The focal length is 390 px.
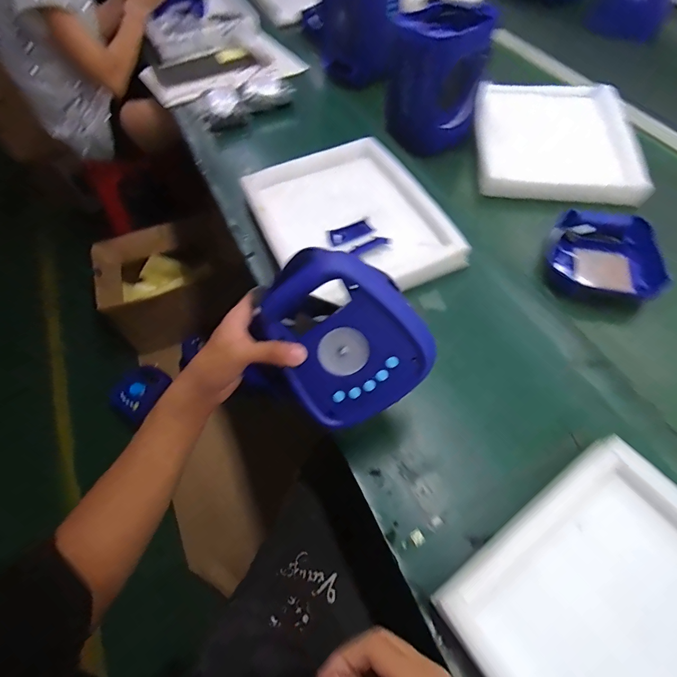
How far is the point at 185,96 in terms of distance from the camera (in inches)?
38.57

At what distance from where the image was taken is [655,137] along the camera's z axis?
79.1 centimetres

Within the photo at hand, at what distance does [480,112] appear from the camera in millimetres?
852

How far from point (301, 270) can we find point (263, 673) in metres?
0.473

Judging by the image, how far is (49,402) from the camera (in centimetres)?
130.4

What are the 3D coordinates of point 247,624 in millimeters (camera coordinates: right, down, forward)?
(-116, 363, 496)

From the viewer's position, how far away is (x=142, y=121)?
126.3cm

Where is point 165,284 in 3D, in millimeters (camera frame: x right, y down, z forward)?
(-645, -200, 1452)

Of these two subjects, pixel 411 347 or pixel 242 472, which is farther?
pixel 242 472

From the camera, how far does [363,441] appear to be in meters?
0.511

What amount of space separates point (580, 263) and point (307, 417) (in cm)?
62.4

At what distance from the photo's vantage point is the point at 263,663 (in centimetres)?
46.9

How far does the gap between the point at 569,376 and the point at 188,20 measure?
1357mm

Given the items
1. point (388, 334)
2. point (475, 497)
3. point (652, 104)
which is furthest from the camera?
point (652, 104)

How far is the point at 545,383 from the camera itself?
22.39 inches

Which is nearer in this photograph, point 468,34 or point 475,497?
point 475,497

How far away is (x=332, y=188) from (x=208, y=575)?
866 mm

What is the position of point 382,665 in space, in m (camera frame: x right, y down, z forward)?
(0.033, 0.249, 0.298)

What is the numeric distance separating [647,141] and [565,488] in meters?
0.759

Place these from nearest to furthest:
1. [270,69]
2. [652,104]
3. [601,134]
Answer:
[601,134], [270,69], [652,104]

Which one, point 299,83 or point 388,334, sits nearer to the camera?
point 388,334

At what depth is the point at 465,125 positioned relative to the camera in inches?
33.13

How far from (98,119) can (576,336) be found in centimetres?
140.6
